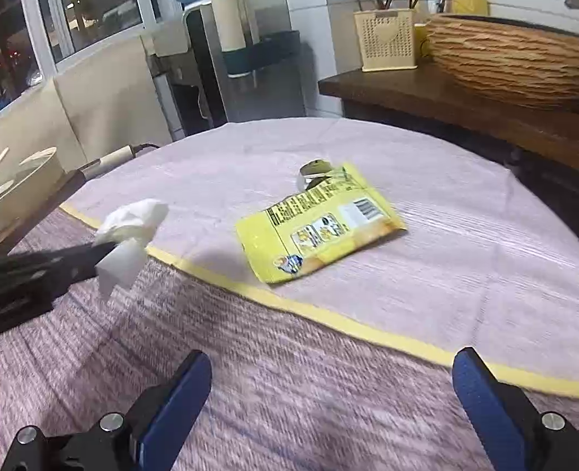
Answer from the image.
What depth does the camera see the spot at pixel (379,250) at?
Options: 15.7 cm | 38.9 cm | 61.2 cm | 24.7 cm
24.7 cm
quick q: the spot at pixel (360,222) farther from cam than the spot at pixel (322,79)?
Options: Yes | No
No
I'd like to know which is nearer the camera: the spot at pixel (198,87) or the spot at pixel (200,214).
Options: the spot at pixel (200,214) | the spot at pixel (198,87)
the spot at pixel (200,214)
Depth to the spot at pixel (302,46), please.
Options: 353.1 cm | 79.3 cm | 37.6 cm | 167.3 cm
79.3 cm
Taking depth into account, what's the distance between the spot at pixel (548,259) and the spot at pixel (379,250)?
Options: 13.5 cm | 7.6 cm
13.5 cm
